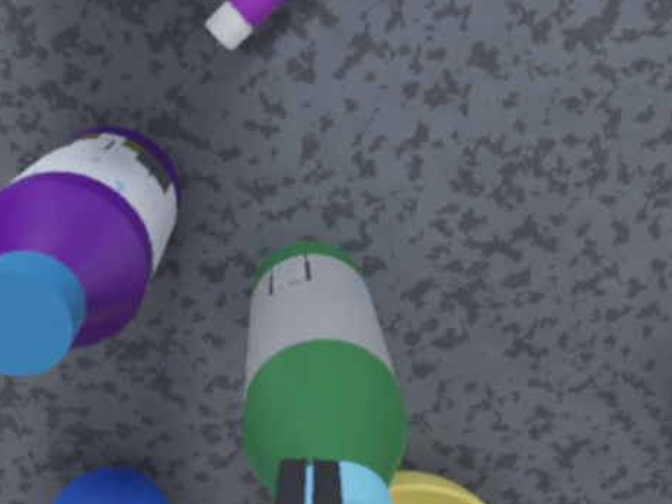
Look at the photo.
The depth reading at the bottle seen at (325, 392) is 19.1 centimetres.
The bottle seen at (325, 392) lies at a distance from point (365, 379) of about 1.4 centimetres.
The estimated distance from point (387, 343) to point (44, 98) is 18.1 centimetres.
